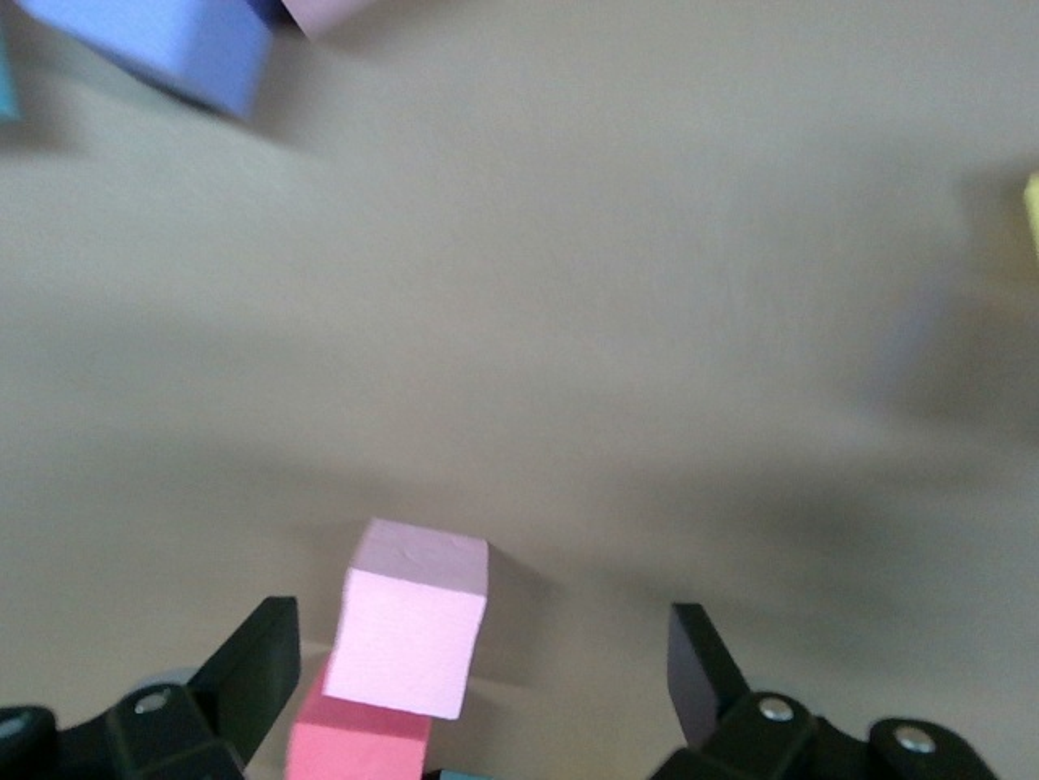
<question>For the pink block at (416, 580) to end up at the blue block at (200, 49), does it shift right or left? Answer in JSON.</question>
<answer>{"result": "left"}</answer>
<question>Is the pink block at (416, 580) narrow enough to fit in a gripper that opens to 0.026 m? Answer in JSON.</question>
<answer>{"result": false}</answer>
<question>Is the pink block at (416, 580) located up or down from the blue block at (200, 49), as seen in the picture? Answer in JSON.</question>
<answer>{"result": "down"}</answer>
